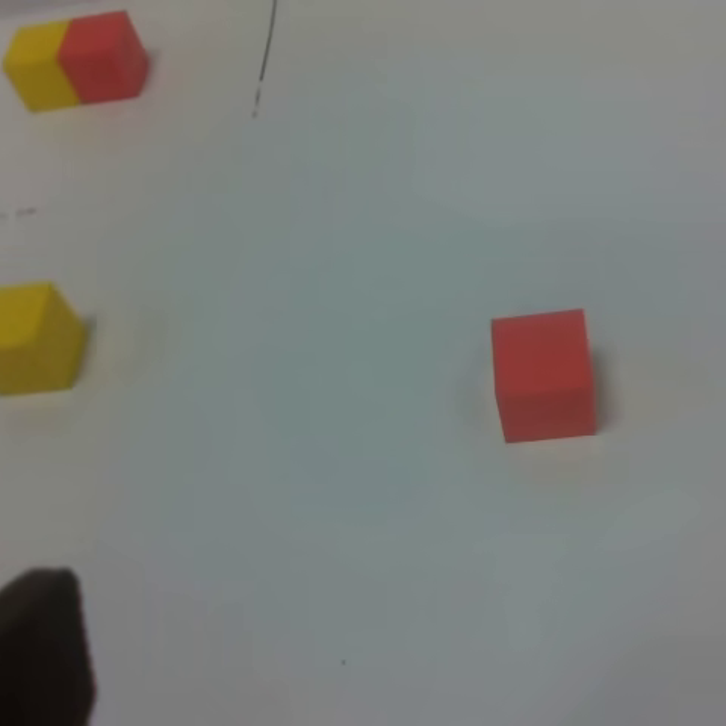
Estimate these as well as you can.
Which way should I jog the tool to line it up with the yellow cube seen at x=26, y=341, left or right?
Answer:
Left
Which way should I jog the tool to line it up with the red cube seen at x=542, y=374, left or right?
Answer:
Right
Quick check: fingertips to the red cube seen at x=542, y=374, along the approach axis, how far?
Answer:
0.213 meters
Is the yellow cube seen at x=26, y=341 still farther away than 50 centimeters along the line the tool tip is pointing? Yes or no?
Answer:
No
